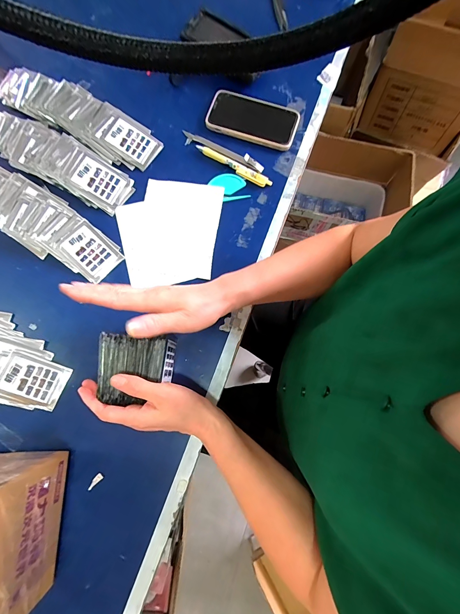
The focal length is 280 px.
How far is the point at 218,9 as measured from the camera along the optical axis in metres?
0.541

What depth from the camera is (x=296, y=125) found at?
496mm

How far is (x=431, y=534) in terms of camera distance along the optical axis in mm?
168

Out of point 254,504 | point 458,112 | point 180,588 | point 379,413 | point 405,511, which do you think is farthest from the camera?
point 180,588

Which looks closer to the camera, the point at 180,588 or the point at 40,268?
the point at 40,268

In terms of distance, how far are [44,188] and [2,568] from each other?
1.571 feet

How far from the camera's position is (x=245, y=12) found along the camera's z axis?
1.822ft

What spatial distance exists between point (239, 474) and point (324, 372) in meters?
0.152

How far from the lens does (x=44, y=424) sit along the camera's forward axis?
38.3 cm

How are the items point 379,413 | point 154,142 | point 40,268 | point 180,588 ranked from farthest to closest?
point 180,588
point 154,142
point 40,268
point 379,413

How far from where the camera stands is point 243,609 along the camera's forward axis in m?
0.986

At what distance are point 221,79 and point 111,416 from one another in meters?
0.570

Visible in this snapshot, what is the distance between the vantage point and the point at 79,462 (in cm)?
37.3

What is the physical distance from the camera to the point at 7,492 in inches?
10.26

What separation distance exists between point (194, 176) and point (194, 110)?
13.0 cm

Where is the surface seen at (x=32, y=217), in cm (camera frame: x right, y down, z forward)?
(-29.6, -13.4, 42.2)

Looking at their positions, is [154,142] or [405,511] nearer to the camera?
[405,511]

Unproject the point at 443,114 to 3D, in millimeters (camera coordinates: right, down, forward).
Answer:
(537, -483, 709)

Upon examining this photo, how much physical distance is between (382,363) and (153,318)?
21.1 cm

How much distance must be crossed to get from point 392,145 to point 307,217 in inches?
11.78

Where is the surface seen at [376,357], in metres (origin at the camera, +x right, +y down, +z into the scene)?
(0.125, 0.043, 0.241)

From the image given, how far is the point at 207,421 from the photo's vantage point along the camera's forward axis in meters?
0.326

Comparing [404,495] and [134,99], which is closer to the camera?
[404,495]
